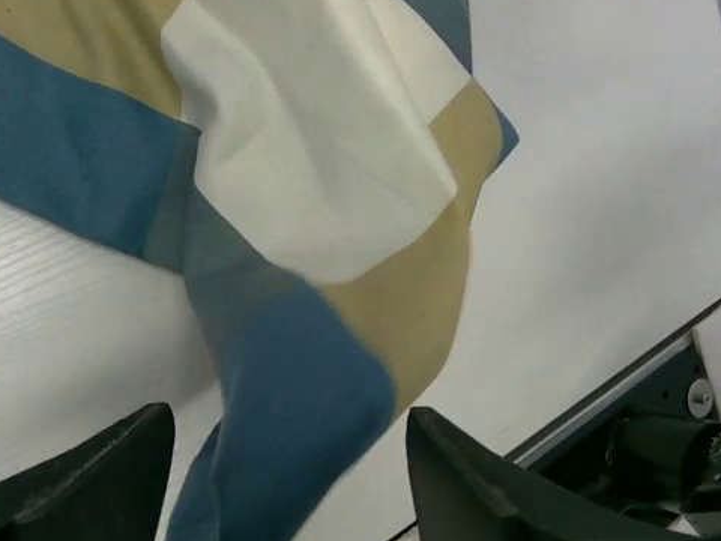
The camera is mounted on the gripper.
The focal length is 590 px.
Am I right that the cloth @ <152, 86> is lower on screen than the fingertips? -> no
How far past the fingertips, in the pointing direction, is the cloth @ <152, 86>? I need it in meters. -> 0.185
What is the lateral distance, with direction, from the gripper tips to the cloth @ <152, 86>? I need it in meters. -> 0.069 left
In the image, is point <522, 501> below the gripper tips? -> yes
